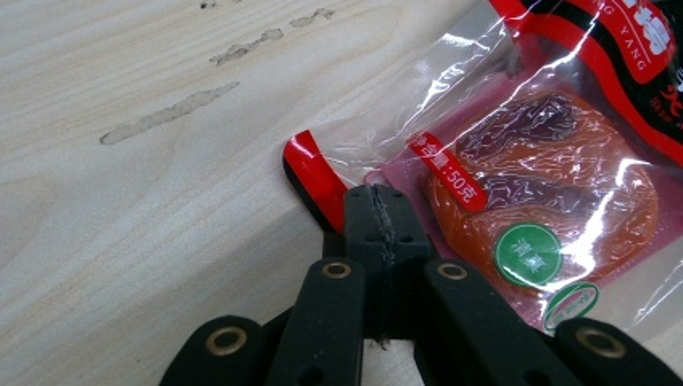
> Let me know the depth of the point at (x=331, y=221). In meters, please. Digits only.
0.108
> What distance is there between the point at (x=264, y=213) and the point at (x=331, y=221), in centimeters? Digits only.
2.2
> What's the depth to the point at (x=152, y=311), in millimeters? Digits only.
99
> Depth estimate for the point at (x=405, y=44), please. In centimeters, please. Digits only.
13.9
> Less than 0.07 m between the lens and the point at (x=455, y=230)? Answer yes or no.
no
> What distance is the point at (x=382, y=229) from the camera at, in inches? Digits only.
3.1
